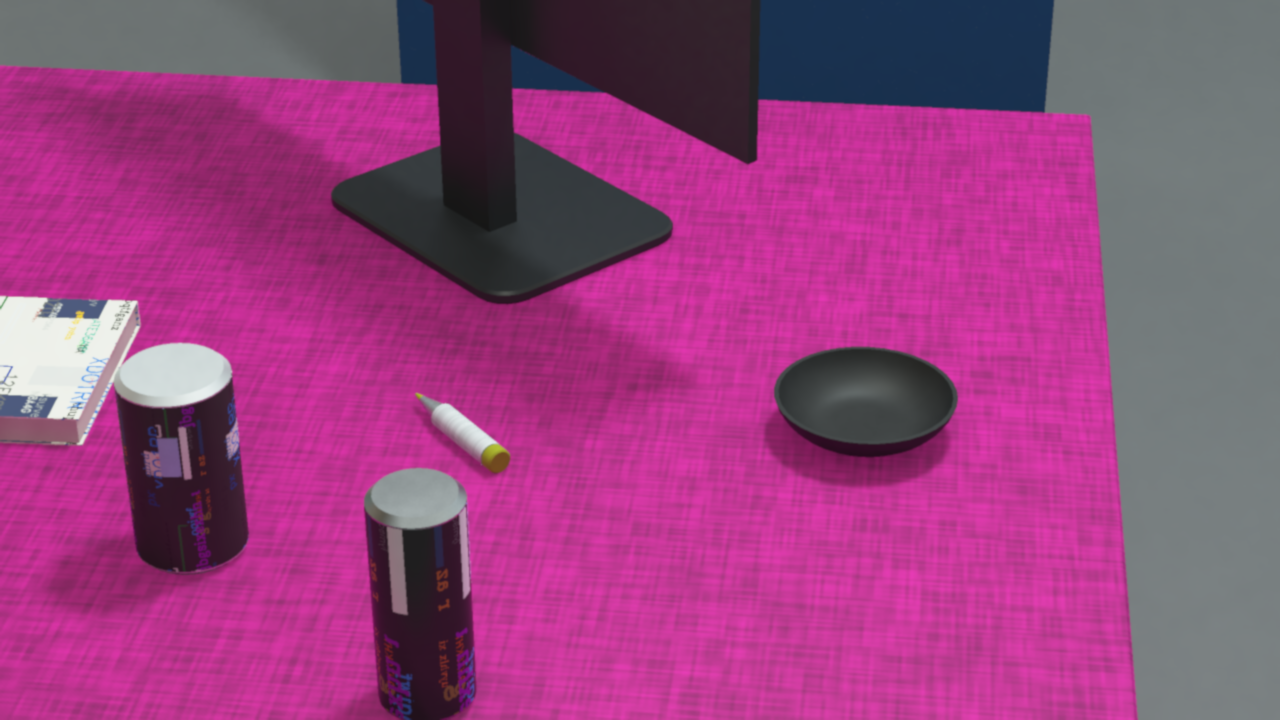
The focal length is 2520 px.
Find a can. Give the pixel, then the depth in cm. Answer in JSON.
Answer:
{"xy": [421, 594], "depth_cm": 129.7}

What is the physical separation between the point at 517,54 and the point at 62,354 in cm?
168.7

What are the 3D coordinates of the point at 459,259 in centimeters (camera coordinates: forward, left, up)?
(176.4, 12.6, 7.0)

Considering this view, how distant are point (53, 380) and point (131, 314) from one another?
98 mm

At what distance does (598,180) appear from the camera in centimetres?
186.6

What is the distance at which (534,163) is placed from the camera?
189.0 cm

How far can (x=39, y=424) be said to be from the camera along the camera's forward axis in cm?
157.7

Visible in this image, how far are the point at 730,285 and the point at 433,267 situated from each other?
0.209 meters

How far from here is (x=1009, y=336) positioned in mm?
1689

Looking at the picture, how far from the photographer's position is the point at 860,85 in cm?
322.9

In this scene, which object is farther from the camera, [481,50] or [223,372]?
[481,50]

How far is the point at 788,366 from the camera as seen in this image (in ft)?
5.264

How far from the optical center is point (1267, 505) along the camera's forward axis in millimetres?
2610

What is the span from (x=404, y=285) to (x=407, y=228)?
0.216 ft

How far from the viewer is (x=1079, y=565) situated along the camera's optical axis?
1.466 m

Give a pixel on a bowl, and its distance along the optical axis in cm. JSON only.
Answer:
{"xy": [865, 400], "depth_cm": 161.3}

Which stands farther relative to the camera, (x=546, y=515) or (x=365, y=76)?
(x=365, y=76)

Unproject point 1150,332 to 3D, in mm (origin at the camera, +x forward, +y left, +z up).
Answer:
(2911, -589, 32)

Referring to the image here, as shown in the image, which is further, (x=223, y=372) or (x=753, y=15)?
(x=753, y=15)
